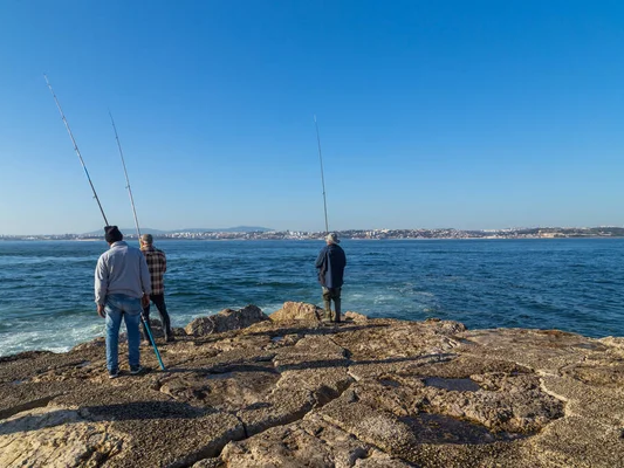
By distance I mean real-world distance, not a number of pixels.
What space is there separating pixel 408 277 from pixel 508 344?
875 inches

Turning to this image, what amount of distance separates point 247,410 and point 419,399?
1.91 meters

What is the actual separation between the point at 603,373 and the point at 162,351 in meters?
6.61

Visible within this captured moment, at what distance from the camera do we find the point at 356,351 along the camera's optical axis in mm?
5904

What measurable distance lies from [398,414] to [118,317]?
380 centimetres

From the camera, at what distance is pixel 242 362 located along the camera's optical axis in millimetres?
5419

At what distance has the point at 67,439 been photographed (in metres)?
3.08

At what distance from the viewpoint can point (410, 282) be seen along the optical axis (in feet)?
82.7

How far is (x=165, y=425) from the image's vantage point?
335 centimetres

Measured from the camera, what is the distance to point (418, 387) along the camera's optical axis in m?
4.35

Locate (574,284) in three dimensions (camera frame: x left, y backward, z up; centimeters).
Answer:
(-1687, -2338, -331)

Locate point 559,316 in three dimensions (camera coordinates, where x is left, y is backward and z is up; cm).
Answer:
(-1030, -1514, -346)

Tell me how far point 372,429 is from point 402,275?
27286 millimetres

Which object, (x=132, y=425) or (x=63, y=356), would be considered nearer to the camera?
(x=132, y=425)

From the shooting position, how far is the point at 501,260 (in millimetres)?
45517

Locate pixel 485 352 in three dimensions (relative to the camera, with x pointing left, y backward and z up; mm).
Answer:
(-2760, -5752, -1904)

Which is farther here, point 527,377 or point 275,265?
point 275,265

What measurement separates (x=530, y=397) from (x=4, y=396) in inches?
243

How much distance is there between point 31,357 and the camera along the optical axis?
21.1 feet

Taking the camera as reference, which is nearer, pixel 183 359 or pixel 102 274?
pixel 102 274

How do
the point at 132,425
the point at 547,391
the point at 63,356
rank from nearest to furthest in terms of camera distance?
the point at 132,425, the point at 547,391, the point at 63,356

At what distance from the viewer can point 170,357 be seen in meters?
5.82

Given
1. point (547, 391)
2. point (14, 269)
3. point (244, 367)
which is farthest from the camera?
point (14, 269)
